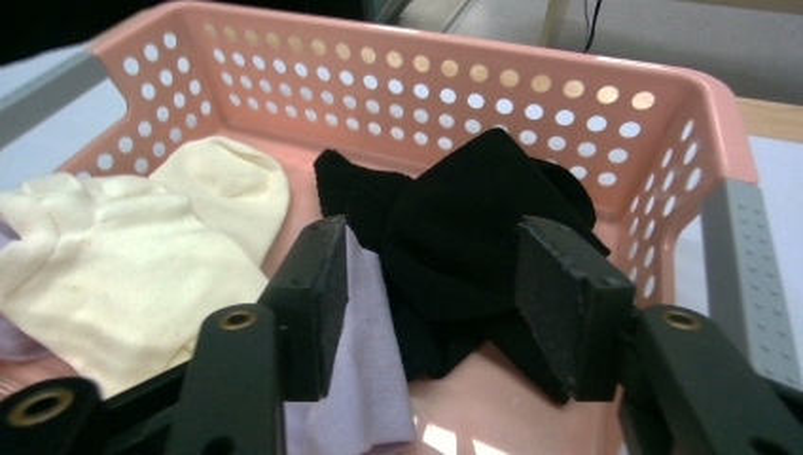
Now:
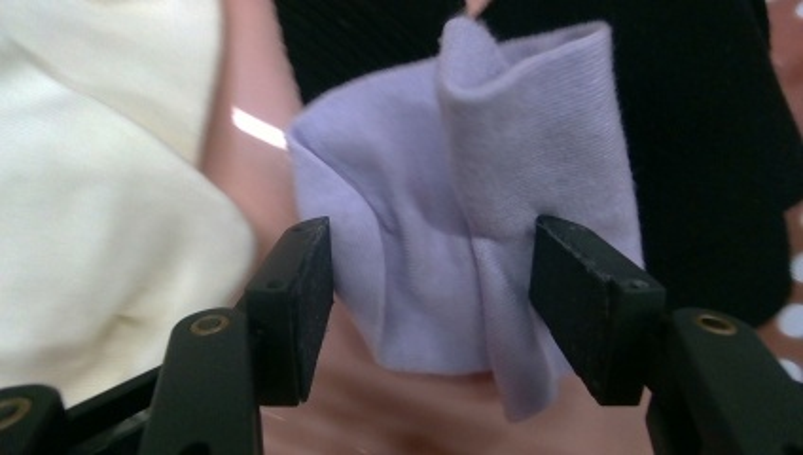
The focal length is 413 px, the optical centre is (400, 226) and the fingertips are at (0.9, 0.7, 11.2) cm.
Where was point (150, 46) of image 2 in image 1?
[249, 213]
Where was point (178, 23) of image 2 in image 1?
[266, 205]
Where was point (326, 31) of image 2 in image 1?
[342, 201]
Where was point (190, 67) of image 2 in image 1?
[267, 223]
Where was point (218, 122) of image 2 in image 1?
[275, 250]
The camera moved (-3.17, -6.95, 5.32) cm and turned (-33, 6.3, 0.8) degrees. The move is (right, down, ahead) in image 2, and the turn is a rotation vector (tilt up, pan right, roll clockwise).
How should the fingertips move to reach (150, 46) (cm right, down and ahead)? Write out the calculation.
Same point in image 1: (249, 213)
Lens distortion: small
Corrected for the turn = (249, 213) rotated by (33, -6.3, -0.8) degrees = (151, -67)
Parallax in y = -67 - 46 = -113 px
Pixels from centre = -67 - 226 = -293 px
Depth = (focal length * move down - pixels from centre * move ahead) / parallax = (413 * (-6.95) - (-293) * 5.32) / (-113) = (-2870.35 - (-1558.76)) / (-113) = -1311.59 / (-113) = 11.6 cm
Right of the camera = (x - centre x) * depth / focal length = (150 - 400) * 11.6 / 413 = -7.0 cm
Down from the camera = (y - centre y) * depth / focal length = (46 - 226) * 11.6 / 413 = -5.1 cm
From the fingertips = (right, down, depth) - fingertips = (-7.0, -5.1, 11.6) - (0.9, 0.7, 11.2) = (-7.9, -5.8, 0.4) cm
Is that point where the fingertips would close? no
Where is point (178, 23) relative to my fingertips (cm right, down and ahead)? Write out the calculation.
Same point in image 1: (266, 205)
Lens distortion: small
Corrected for the turn = (266, 205) rotated by (33, -6.3, -0.8) degrees = (171, -79)
Parallax in y = -79 - 23 = -102 px
Pixels from centre = -79 - 226 = -305 px
Depth = (focal length * move down - pixels from centre * move ahead) / parallax = (413 * (-6.95) - (-305) * 5.32) / (-102) = (-2870.35 - (-1622.6)) / (-102) = -1247.75 / (-102) = 12.2 cm
Right of the camera = (x - centre x) * depth / focal length = (178 - 400) * 12.2 / 413 = -6.6 cm
Down from the camera = (y - centre y) * depth / focal length = (23 - 226) * 12.2 / 413 = -6.0 cm
From the fingertips = (right, down, depth) - fingertips = (-6.6, -6.0, 12.2) - (0.9, 0.7, 11.2) = (-7.5, -6.7, 1.0) cm
Is that point where the fingertips would close? no
